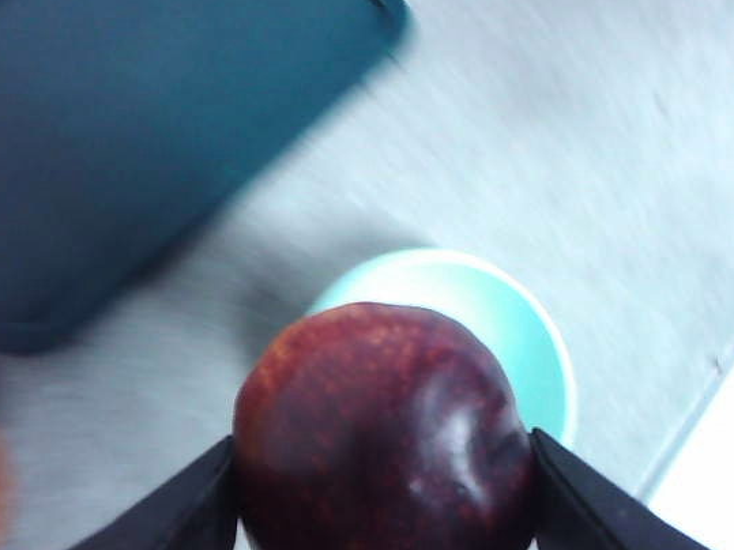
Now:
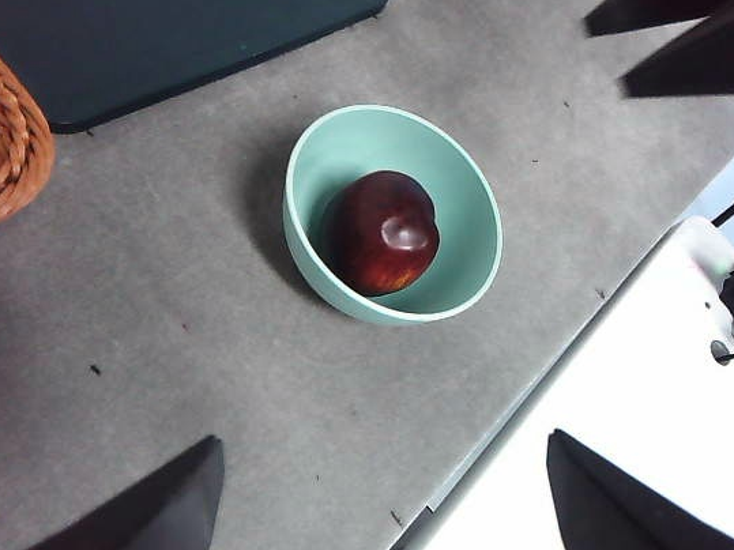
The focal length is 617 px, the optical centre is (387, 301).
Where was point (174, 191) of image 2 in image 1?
[178, 384]
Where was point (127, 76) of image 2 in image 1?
[100, 256]
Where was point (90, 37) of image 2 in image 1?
[50, 216]
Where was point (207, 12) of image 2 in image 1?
[180, 132]
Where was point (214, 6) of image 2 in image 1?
[187, 119]
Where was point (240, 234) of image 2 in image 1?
hidden
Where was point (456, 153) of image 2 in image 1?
[503, 280]
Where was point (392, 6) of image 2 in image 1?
[412, 34]
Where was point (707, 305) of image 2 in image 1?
out of view
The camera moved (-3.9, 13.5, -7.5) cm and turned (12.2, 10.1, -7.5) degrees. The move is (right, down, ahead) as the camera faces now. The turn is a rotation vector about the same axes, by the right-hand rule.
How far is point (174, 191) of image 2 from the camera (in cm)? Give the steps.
In image 1: (178, 384)
Lens distortion: small
Corrected for the turn = (178, 384) rotated by (-12.2, -10.1, 7.5) degrees = (13, 497)
Parallax in y = 497 - 191 = 306 px
Pixels from centre = 497 - 301 = 196 px
Depth = (focal length * move down - pixels from centre * move ahead) / parallax = (617 * 13.5 - 196 * (-7.5)) / 306 = (8329.5 - (-1470)) / 306 = 9799.5 / 306 = 32.0 cm
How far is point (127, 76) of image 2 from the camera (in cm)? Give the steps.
In image 1: (100, 256)
Lens distortion: small
Corrected for the turn = (100, 256) rotated by (-12.2, -10.1, 7.5) degrees = (-45, 341)
Parallax in y = 341 - 76 = 265 px
Pixels from centre = 341 - 301 = 40 px
Depth = (focal length * move down - pixels from centre * move ahead) / parallax = (617 * 13.5 - 40 * (-7.5)) / 265 = (8329.5 - (-300)) / 265 = 8629.5 / 265 = 32.6 cm
